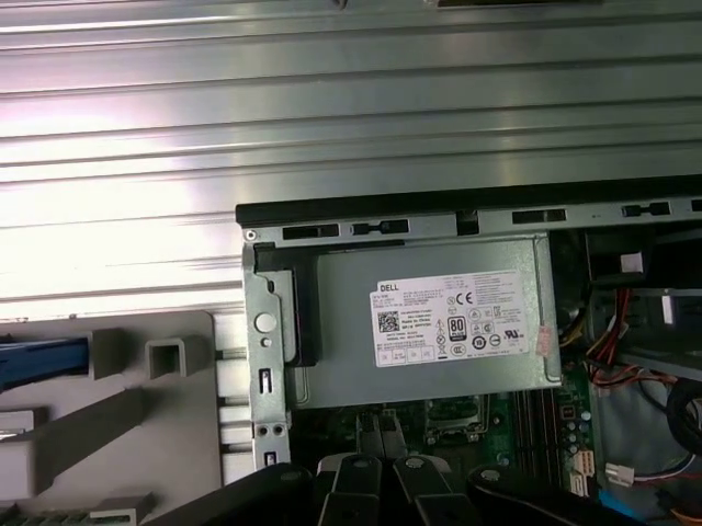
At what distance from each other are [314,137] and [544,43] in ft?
0.742

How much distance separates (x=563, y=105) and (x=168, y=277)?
1.249 feet

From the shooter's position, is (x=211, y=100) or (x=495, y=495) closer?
(x=495, y=495)

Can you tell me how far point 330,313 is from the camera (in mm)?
216

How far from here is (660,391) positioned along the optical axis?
14.66 inches

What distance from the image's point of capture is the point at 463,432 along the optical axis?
0.348m

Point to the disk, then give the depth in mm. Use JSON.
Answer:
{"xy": [38, 364], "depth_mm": 277}

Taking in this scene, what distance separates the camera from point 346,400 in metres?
0.215

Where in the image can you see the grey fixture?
(124, 441)

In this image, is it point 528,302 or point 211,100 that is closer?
point 528,302

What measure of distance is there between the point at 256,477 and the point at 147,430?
12.18 inches

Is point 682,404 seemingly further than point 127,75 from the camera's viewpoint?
No

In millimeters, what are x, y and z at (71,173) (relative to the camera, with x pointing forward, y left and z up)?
(374, 243, 83)

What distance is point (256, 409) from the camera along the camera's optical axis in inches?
7.82

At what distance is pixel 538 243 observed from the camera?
0.724ft

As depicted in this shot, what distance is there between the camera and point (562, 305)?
0.364 meters

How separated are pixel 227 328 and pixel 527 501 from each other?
0.312 metres

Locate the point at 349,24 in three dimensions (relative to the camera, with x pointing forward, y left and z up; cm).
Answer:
(38.5, 0.1, 21.9)

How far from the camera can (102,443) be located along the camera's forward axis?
0.991 ft
